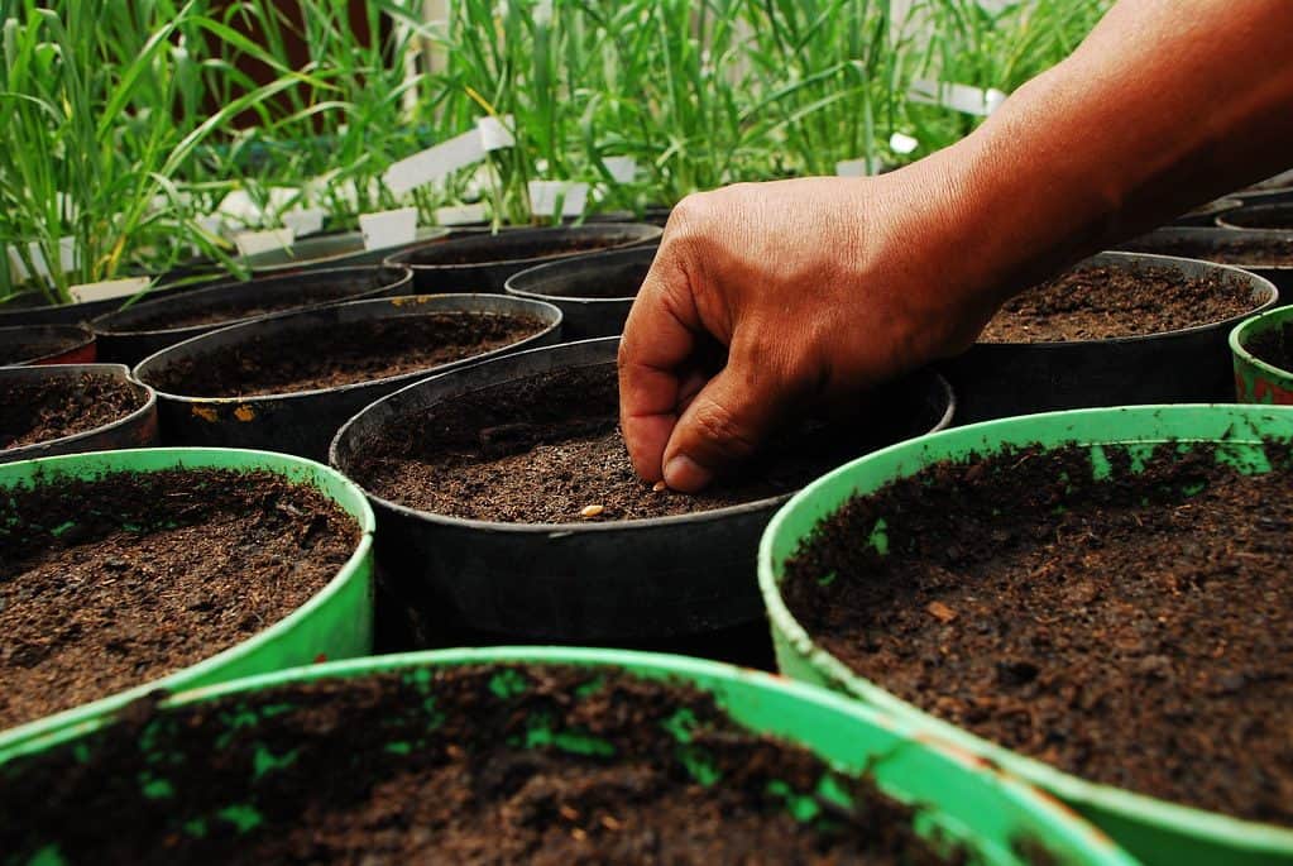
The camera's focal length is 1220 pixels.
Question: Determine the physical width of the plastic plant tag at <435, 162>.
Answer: 0.029 metres

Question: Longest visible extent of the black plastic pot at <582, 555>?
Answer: 0.226 metres

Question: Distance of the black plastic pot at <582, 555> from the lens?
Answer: 0.467 metres

